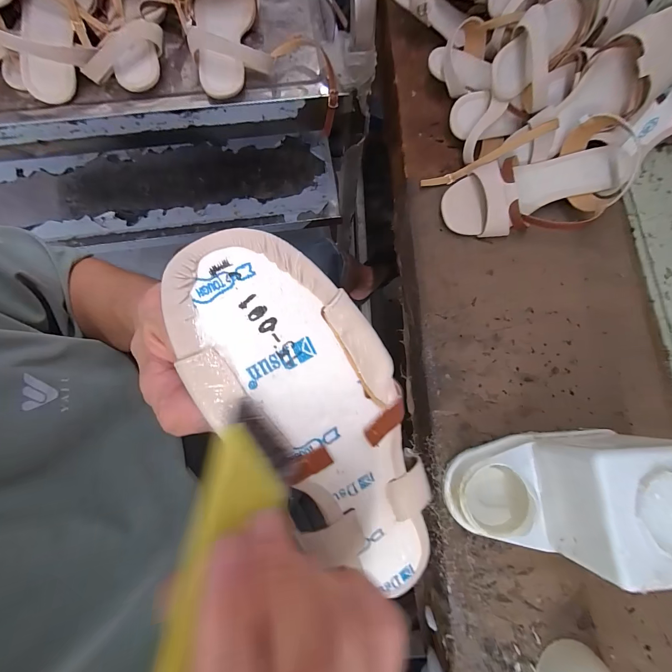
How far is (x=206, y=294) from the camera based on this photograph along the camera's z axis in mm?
136

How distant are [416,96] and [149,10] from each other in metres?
0.373

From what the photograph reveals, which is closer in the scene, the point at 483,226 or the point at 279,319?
the point at 279,319

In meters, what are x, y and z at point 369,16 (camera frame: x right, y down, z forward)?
(0.041, -0.392, 0.395)

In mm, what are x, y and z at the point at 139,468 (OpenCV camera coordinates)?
(-168, 113, 276)

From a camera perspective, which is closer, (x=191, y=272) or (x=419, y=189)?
(x=191, y=272)

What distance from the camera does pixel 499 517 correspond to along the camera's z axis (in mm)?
327

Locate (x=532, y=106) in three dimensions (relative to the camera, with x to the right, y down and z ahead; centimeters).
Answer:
(26.7, -31.2, 43.7)

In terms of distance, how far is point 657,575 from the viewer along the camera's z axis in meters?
0.237

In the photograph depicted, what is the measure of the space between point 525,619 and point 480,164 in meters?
0.516

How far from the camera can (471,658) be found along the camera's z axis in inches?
12.43

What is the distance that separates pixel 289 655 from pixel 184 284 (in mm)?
128

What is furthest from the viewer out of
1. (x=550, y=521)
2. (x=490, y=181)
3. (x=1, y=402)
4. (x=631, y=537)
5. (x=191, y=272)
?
(x=490, y=181)

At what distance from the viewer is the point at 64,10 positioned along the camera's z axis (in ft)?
1.331

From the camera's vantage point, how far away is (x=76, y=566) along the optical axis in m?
0.204

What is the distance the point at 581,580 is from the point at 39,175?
3.775 ft

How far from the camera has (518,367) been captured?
0.386m

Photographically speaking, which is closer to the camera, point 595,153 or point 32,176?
point 595,153

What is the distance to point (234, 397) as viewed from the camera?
0.440 feet

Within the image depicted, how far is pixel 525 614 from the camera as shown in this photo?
0.326 meters

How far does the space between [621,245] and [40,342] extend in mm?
639

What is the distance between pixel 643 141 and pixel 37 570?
742mm

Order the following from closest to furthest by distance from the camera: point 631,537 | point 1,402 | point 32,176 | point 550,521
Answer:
1. point 1,402
2. point 631,537
3. point 550,521
4. point 32,176
